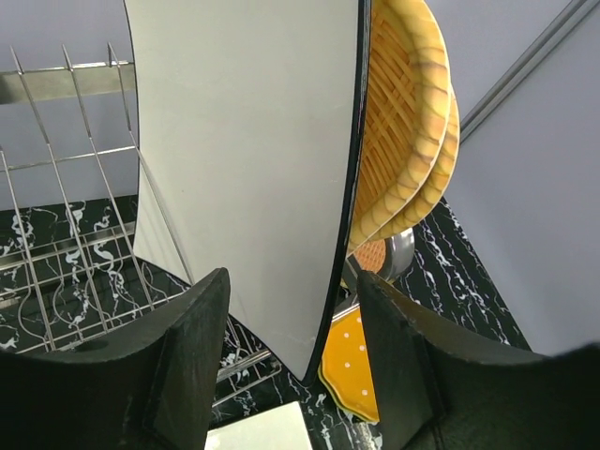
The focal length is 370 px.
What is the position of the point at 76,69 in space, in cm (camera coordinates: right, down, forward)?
(-16.8, -11.8, 27.0)

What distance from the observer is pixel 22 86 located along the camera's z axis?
26.3 cm

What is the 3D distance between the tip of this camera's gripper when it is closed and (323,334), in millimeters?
30

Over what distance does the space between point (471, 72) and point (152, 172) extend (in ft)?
2.006

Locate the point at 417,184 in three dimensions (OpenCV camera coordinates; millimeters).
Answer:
(48, -18, 151)

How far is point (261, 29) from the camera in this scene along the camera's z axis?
168 millimetres

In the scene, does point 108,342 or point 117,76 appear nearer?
point 108,342

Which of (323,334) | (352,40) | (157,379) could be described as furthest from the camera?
(323,334)

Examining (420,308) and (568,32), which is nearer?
(420,308)

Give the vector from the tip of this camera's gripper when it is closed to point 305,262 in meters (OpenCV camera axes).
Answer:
(0.004, -0.004, 0.013)

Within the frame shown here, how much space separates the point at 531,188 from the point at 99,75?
0.739 metres

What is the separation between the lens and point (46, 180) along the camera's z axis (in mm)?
536

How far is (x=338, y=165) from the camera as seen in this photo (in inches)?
5.62

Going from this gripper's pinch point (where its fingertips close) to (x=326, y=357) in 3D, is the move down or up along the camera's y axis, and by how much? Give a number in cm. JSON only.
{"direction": "down", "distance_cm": 18.3}

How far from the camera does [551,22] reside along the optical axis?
0.605m

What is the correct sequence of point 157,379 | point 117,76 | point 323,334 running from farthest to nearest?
point 117,76
point 323,334
point 157,379

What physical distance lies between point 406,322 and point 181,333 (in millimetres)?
53

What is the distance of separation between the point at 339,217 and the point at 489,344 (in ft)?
0.267

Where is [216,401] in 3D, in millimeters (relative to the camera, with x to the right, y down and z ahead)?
(-122, 247, 518)

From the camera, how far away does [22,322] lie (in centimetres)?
49.5

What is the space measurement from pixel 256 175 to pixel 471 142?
756 mm

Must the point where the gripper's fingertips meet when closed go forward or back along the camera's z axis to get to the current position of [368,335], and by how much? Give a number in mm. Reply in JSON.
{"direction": "back", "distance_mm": 22}

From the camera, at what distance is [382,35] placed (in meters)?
0.148

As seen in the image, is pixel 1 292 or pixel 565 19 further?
pixel 565 19

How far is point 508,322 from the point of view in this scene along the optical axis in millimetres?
743

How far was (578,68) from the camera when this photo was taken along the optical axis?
60.1cm

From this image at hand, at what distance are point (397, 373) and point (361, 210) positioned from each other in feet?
0.312
